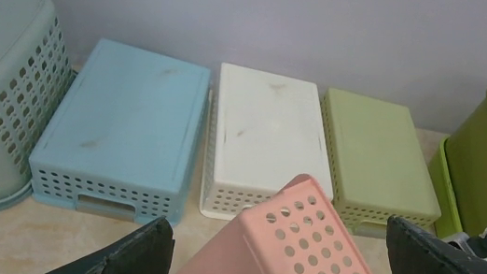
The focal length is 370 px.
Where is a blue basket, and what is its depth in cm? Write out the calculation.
Position in the image: (115, 155)
Edge pixels: (54, 116), (196, 149)
Apparent size = sqrt((196 - 54)^2 + (149 - 116)^2) = 146 px
Real size: about 19.7 cm
Depth = focal length * real size / apparent size = 370 * 19.7 / 146 = 49.9 cm
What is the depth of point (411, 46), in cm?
70.9
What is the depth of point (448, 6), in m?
0.644
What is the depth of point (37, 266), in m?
0.463
